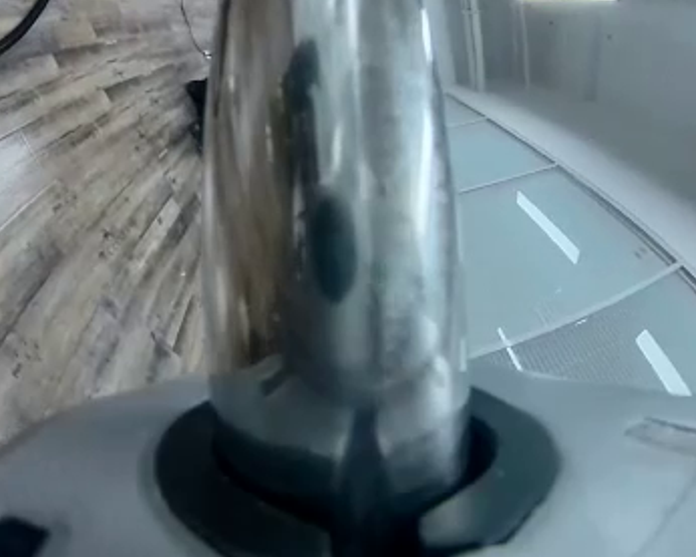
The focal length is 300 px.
- Need to know the nearer one: the point at 530,194 or the point at 113,151.
- The point at 113,151.
- What's the extra depth of the point at 473,145 beyond the point at 107,302? Roughly is fine.
- 1.4 metres.
- Range to the point at 115,286? Roughly is fine.
- 0.9 metres.
- How far is the point at 107,302 away from the point at 530,194? Roughly is fine.
- 2.3 metres.
- Range to the point at 536,21? Roughly is fine.
- 2.4 metres.
- Check: the point at 493,1 nearer than 1.1 metres to camera? Reply YES or NO.
- NO.
- If you stretched a string from the point at 113,151 straight to the point at 493,1, how long would it be? Roughly is fine.
- 4.2 metres.
